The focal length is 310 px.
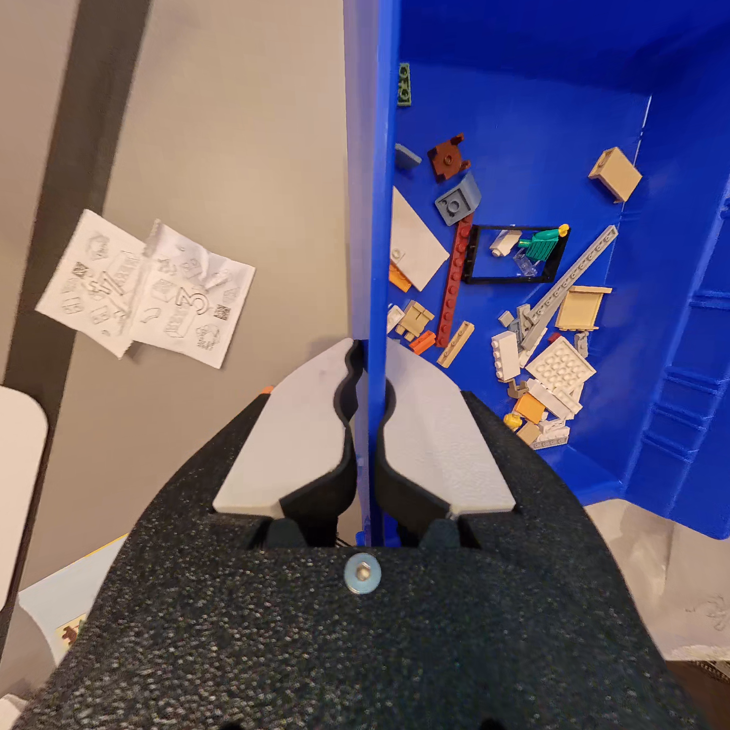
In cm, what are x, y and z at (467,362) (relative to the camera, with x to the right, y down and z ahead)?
(7.1, -0.2, 21.2)

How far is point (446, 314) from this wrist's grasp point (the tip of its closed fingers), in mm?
73

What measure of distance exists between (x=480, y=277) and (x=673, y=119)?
0.135 meters

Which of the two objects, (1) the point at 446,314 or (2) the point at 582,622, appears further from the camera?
(1) the point at 446,314

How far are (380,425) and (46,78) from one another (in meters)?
0.361

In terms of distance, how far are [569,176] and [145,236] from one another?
309 millimetres

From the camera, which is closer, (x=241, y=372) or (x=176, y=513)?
(x=176, y=513)

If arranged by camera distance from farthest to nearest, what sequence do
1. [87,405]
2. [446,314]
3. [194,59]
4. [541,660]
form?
[87,405] > [194,59] > [446,314] > [541,660]

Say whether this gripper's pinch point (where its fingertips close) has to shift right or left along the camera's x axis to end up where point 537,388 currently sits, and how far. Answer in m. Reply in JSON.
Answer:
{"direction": "right", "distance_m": 0.127}

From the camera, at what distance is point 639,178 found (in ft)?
0.620

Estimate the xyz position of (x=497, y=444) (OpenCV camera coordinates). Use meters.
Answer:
(0.034, 0.020, 0.077)

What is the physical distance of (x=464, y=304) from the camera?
0.650 ft

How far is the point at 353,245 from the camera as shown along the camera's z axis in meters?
0.139

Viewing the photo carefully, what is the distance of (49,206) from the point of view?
24.1 cm

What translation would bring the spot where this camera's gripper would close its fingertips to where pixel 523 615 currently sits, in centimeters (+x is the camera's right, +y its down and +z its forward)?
(2.4, 4.7, -9.9)

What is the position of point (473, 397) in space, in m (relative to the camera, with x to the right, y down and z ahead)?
(0.033, 0.010, 0.093)

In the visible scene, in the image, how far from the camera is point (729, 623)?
0.284m

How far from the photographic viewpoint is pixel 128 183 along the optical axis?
242mm

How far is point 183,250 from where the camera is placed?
0.750 ft

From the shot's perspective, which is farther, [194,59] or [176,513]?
[194,59]

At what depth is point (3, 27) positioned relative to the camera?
22.2cm

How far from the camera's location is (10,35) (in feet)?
0.731

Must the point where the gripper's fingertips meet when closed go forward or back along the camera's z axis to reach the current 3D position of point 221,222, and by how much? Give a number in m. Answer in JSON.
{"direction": "forward", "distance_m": 0.108}

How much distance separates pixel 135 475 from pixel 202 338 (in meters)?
0.143

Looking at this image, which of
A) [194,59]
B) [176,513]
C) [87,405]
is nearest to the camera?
[176,513]

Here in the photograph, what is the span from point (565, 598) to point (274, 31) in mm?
360

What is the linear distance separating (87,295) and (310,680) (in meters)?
0.314
